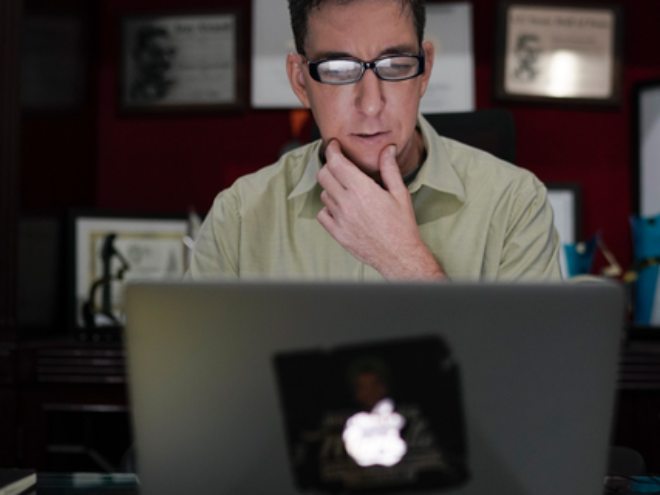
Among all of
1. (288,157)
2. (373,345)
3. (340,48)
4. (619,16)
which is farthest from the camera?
(619,16)

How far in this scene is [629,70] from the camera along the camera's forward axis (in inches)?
91.7

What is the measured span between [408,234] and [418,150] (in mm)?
328

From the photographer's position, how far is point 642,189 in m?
2.23

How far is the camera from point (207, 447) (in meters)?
0.54

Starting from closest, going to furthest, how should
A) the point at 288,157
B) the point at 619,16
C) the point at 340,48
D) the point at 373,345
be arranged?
the point at 373,345, the point at 340,48, the point at 288,157, the point at 619,16

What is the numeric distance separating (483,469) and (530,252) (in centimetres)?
77

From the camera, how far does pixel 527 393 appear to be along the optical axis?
0.51 m

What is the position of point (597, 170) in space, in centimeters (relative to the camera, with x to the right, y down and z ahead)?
(90, -26, 231)

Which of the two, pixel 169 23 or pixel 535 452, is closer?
pixel 535 452

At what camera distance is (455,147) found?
1.38m

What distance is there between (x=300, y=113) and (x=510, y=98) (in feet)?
2.31

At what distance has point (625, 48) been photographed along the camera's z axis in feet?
7.64

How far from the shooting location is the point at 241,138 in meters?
2.43

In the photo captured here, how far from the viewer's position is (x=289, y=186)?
4.51 feet

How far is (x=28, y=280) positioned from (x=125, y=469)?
0.96 meters

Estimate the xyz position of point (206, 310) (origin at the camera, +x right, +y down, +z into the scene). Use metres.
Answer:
(-0.09, 0.05, 0.53)

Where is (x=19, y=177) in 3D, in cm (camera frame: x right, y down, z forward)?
(-82, -19, 198)

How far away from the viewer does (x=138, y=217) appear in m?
2.24

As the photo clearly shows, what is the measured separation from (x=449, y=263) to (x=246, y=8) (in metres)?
1.48

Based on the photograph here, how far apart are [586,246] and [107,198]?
157 cm

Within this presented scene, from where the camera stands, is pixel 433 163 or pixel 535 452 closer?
pixel 535 452

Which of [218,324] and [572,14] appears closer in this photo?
[218,324]
